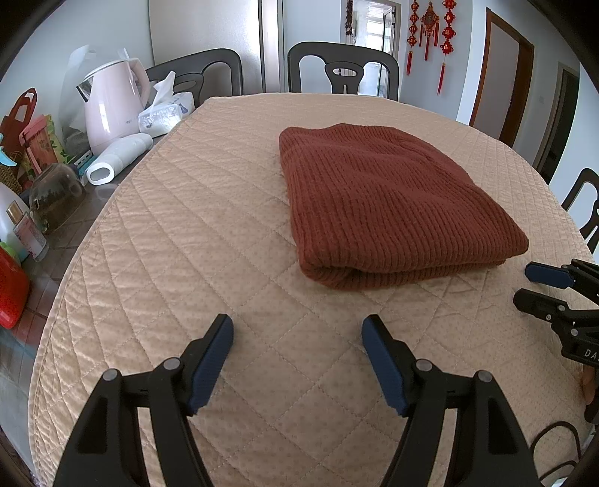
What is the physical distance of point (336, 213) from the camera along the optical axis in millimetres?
117

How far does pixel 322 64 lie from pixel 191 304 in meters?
0.914

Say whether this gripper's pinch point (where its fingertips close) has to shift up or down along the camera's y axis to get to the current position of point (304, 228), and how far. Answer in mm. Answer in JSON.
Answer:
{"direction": "up", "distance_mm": 49}

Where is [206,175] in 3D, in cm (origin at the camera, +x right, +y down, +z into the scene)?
(-10.0, -8.7, 22.5)

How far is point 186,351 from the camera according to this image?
0.082m

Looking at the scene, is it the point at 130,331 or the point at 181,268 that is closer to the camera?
the point at 130,331

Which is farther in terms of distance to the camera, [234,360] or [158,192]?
[158,192]

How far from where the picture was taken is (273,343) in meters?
0.118

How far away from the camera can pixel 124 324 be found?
11.8cm

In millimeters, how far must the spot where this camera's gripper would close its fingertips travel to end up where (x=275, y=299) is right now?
17

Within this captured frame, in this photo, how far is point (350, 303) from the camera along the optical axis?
0.132 meters

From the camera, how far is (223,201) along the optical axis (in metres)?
0.195

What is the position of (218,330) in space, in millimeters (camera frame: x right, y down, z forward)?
(-38, 35, 100)

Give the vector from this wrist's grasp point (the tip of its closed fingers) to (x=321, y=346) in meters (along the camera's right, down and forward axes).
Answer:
(0.012, 0.013, -0.014)

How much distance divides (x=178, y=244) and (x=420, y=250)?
0.549 feet

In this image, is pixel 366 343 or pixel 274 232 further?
pixel 274 232

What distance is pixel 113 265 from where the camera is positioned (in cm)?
14.7

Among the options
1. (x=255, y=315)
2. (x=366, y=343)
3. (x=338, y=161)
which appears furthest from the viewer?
(x=338, y=161)

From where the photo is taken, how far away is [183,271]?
0.481ft

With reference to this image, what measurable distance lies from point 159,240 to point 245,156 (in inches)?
5.67

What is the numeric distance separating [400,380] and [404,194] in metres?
0.108

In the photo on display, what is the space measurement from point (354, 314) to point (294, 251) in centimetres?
5.9

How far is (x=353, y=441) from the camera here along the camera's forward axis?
8.4 centimetres

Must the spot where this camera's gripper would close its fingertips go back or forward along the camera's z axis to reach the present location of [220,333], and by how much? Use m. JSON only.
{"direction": "back", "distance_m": 0.030}

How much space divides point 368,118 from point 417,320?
0.390 m

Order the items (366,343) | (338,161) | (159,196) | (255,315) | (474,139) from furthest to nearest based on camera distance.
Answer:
(474,139)
(159,196)
(338,161)
(255,315)
(366,343)

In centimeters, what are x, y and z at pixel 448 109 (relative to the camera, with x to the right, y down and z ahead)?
(154.1, -152.7, 165.6)
